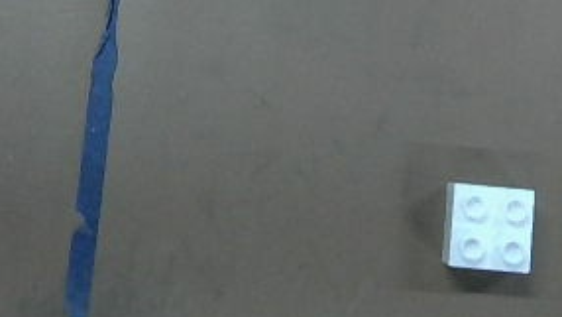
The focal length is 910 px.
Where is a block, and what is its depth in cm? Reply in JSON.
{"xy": [488, 237], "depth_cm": 35.2}
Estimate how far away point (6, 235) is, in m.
0.363
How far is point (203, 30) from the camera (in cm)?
37.8
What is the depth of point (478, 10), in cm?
38.4
